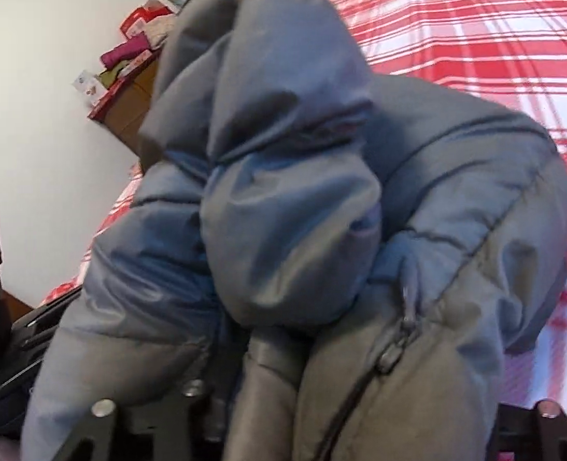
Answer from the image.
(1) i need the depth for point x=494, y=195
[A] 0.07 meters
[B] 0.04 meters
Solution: A
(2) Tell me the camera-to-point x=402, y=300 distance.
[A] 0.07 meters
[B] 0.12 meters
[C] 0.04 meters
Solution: A
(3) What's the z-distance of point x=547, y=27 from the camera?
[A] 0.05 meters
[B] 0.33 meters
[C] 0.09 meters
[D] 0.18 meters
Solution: D
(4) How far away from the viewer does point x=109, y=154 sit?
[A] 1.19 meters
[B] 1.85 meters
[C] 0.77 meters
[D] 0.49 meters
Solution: B
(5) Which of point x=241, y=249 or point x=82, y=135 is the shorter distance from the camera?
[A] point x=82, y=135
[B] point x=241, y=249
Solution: B
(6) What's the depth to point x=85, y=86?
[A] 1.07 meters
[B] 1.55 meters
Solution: B
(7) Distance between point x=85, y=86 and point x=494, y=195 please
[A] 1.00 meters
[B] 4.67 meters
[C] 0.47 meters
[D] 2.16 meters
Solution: D
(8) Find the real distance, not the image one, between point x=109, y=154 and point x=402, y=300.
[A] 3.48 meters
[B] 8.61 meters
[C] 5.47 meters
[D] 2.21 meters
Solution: D
